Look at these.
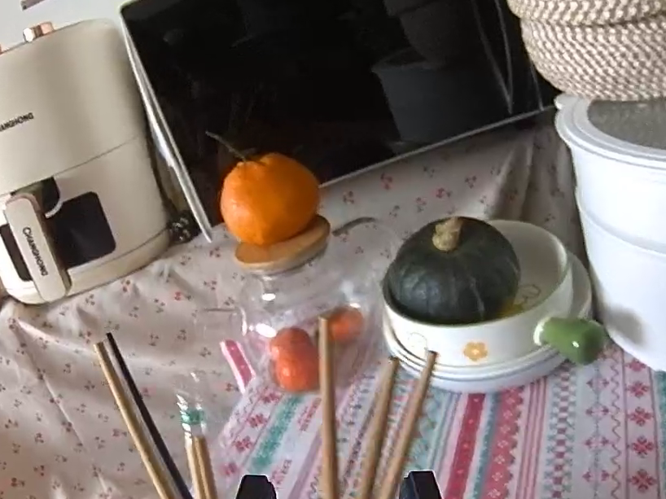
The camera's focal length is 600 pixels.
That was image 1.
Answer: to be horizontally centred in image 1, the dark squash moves left.
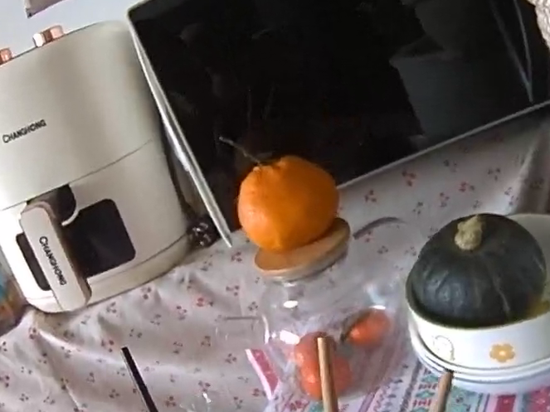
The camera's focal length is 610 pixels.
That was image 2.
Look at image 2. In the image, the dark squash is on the right.
